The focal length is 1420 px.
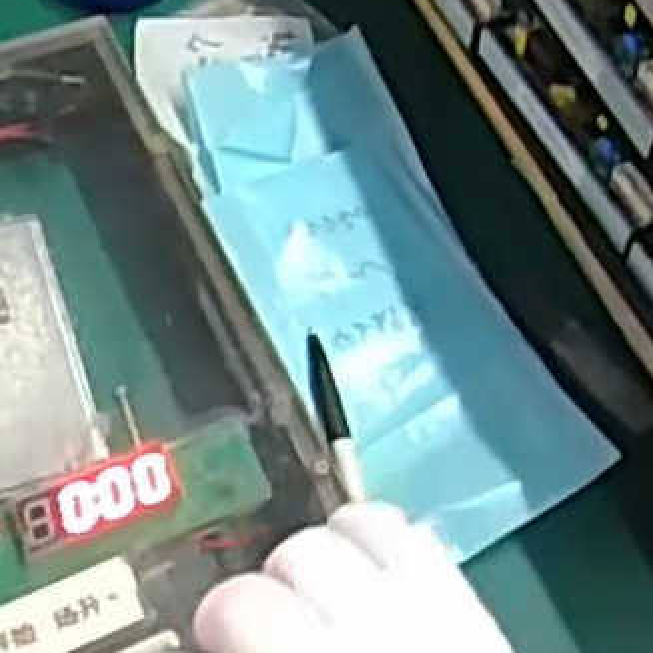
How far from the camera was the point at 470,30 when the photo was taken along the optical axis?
0.575 metres

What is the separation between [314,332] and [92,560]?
15.1 centimetres

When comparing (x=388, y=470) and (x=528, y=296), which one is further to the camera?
(x=528, y=296)

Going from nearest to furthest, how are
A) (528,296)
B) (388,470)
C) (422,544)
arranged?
(422,544) < (388,470) < (528,296)

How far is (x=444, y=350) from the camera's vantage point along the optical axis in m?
0.578

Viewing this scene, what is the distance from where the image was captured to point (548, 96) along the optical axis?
1.808 feet

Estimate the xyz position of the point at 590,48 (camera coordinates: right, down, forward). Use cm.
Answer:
(9.3, -9.7, 49.2)

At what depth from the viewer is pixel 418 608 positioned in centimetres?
41.3

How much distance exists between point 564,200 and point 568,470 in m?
0.103

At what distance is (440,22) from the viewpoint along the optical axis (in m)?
0.591

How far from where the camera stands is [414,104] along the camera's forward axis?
2.138ft

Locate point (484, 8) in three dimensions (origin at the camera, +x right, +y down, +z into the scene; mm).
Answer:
(65, -130, 573)

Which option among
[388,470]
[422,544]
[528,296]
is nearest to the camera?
[422,544]

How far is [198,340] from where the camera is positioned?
58.6 centimetres

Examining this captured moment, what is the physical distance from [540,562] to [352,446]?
0.083 meters

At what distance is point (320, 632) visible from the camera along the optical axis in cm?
40.6

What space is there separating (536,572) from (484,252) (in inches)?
5.82

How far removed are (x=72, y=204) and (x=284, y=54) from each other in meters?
0.123

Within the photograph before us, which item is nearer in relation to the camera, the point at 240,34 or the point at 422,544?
the point at 422,544

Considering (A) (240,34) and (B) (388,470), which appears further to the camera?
(A) (240,34)

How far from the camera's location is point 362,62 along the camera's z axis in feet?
2.118

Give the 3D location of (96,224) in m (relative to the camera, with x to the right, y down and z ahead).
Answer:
(-0.097, -0.043, 0.600)

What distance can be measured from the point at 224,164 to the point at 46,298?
0.120 m
